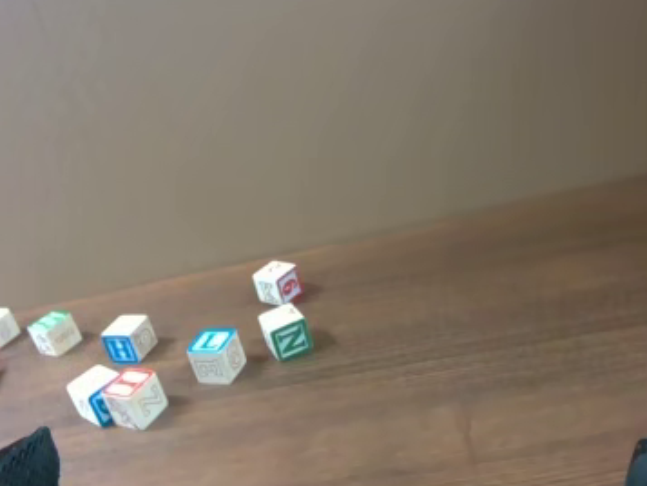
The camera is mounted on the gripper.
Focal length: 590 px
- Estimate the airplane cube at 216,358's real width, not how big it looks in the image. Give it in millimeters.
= 39
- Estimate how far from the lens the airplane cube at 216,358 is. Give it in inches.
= 17.2
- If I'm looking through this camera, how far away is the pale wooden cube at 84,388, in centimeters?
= 42.7
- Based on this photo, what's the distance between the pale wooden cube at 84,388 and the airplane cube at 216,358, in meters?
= 0.098
